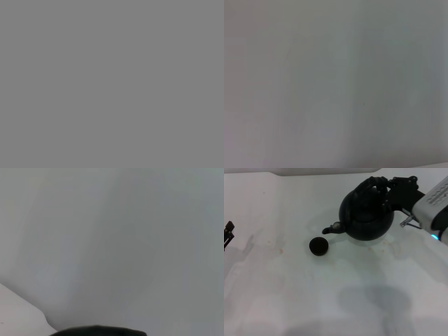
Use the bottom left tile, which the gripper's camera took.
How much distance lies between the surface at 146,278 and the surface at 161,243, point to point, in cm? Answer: Looks like 6.5 centimetres.
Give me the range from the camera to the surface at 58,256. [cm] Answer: It's about 56.1 centimetres away.
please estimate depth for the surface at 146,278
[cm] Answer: Close to 46.1 centimetres.
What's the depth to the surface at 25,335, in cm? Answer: 48.4 centimetres from the camera.
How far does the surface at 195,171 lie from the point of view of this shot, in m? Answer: Depth: 0.414 metres.
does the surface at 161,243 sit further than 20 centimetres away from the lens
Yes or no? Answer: yes
